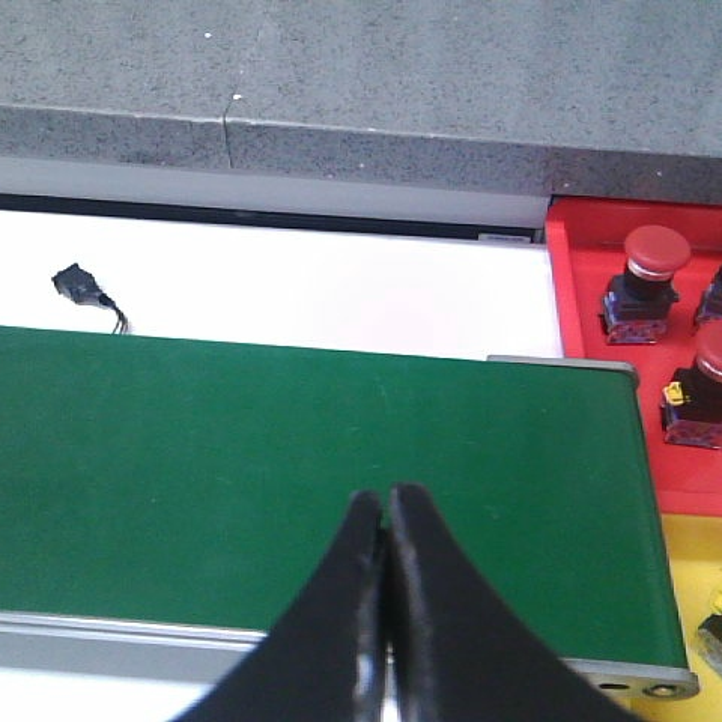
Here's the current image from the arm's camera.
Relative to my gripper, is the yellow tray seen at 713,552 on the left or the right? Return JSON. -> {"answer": "right"}
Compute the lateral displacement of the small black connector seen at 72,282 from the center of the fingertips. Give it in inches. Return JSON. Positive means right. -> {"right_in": -8.3}
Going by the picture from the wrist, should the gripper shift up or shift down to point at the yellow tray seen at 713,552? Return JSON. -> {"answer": "down"}
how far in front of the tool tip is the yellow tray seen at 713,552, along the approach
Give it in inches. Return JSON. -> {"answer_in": 9.0}
